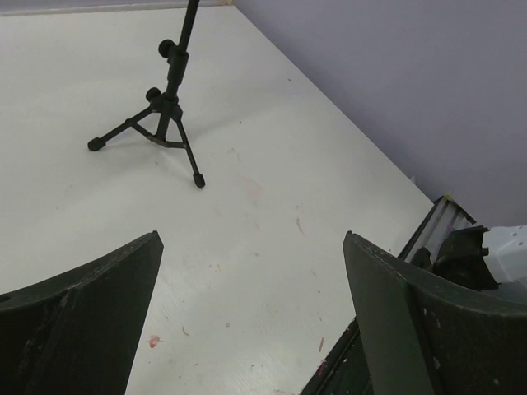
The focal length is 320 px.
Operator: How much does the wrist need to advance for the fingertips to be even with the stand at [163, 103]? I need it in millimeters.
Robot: 283 mm
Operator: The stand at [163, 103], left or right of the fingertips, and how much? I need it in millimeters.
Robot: Left: 126 mm
